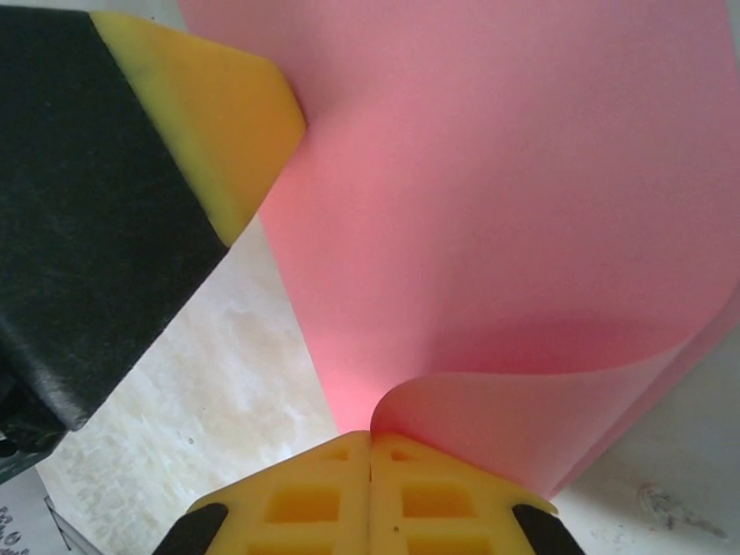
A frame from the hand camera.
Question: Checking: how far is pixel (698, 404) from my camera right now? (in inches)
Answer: 2.7 inches.

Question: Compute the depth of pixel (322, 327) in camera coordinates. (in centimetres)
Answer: 11.7 centimetres.

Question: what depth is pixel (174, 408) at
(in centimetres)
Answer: 19.5 centimetres.

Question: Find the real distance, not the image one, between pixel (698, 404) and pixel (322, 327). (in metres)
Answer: 0.079 metres.

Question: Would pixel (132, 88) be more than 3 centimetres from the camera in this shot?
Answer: Yes.

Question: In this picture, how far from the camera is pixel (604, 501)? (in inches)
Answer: 3.3 inches.

